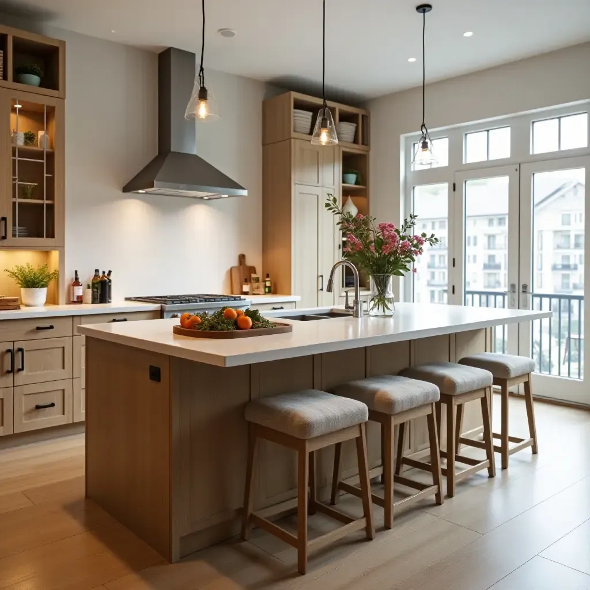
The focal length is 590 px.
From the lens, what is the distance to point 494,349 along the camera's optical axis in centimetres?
560

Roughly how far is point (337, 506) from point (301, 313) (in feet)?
4.67

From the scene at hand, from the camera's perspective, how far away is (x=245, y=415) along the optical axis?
2592mm

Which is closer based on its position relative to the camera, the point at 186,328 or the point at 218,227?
the point at 186,328

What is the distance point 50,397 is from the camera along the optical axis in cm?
403

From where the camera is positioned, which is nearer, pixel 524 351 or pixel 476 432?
pixel 476 432

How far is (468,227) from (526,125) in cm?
106

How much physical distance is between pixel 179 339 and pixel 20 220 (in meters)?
2.47

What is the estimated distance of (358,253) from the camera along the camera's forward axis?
139 inches

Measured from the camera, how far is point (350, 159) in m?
6.61

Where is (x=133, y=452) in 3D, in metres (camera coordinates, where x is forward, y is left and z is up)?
(2.67, 0.73, -0.71)

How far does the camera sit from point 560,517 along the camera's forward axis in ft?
9.25

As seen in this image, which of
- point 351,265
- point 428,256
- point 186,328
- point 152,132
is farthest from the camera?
point 428,256

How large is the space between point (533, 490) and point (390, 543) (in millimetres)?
1040

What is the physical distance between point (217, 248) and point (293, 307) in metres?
0.94

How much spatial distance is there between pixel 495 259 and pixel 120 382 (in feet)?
13.0

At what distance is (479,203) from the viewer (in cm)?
566

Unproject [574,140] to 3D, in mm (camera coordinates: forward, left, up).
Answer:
(5000, -2365, 1306)

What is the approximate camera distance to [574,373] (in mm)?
5113

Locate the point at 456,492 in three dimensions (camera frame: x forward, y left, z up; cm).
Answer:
(314, -86, -105)

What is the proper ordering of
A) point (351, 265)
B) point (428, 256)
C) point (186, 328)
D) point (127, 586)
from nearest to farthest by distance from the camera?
point (127, 586) → point (186, 328) → point (351, 265) → point (428, 256)

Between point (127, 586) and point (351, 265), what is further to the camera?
point (351, 265)

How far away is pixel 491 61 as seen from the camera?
5258 mm
